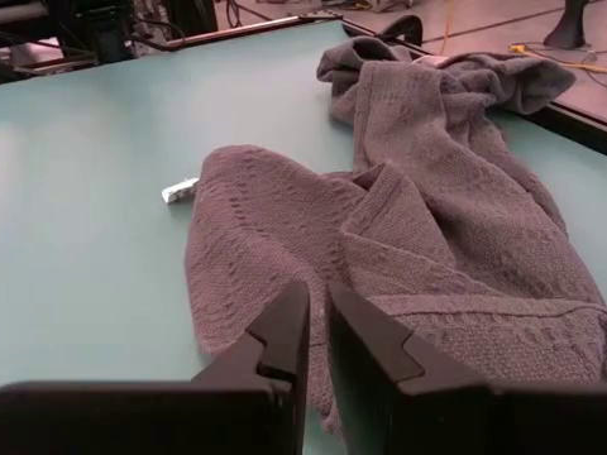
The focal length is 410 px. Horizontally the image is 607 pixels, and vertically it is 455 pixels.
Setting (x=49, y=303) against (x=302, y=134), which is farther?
(x=302, y=134)

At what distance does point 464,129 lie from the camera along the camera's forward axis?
1.206ft

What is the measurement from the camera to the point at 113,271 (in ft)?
0.938

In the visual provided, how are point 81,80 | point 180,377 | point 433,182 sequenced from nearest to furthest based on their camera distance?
point 180,377 → point 433,182 → point 81,80

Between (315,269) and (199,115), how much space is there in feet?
1.000

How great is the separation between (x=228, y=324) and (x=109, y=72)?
0.542 metres

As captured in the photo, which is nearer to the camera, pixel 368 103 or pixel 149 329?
pixel 149 329

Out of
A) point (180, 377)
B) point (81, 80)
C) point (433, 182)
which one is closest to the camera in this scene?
point (180, 377)

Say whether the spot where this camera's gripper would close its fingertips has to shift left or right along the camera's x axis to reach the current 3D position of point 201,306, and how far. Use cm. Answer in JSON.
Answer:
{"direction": "left", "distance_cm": 6.1}

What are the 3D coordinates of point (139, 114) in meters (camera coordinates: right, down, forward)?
(-0.201, -0.139, 0.489)

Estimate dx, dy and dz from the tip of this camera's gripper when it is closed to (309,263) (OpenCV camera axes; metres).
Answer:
(0.001, 0.003, 0.143)

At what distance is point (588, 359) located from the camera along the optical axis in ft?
0.579

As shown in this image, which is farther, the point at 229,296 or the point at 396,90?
the point at 396,90

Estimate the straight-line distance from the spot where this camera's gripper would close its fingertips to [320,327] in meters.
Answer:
0.107

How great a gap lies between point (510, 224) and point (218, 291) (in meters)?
0.180

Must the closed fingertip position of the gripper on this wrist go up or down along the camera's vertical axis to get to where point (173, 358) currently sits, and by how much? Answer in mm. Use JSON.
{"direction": "down", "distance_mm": 56}

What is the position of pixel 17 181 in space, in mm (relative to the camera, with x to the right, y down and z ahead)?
(-286, -46, 385)

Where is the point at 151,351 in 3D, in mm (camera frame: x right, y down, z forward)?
(-89, 73, 232)

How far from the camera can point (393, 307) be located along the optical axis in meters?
0.192

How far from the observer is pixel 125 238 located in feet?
1.024

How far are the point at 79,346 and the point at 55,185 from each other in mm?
206

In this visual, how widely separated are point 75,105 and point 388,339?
0.582 m

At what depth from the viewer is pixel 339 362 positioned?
0.089 metres

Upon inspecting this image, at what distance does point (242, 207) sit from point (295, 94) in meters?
0.284

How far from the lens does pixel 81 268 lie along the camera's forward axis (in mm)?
288

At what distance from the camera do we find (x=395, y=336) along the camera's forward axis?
2.92 inches

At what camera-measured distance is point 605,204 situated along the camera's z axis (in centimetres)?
33.1
